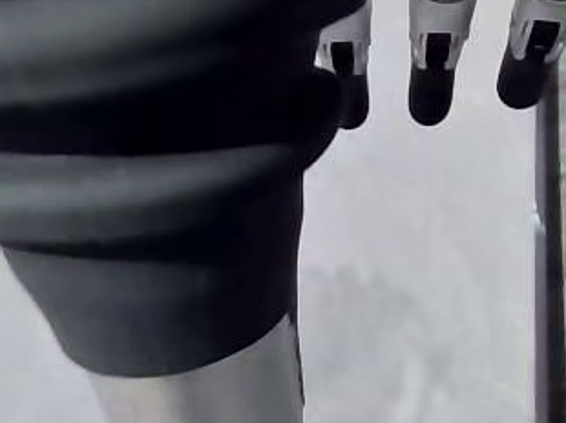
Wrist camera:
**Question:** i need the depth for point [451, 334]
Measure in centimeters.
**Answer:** around 44.8cm

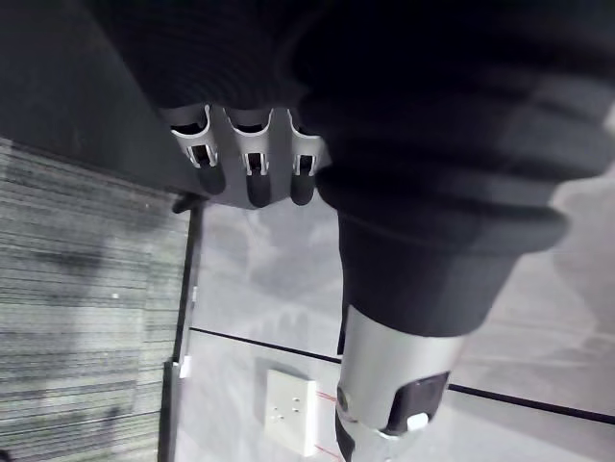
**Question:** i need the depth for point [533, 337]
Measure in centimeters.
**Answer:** around 20.3cm

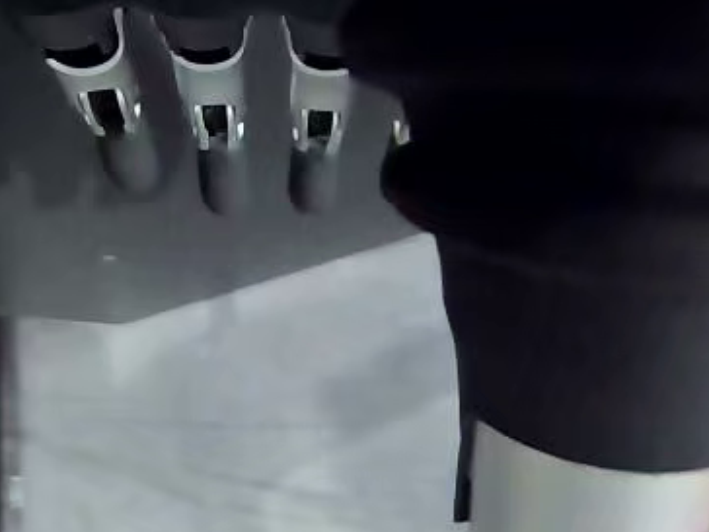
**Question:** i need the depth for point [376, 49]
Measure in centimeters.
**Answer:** around 6.2cm

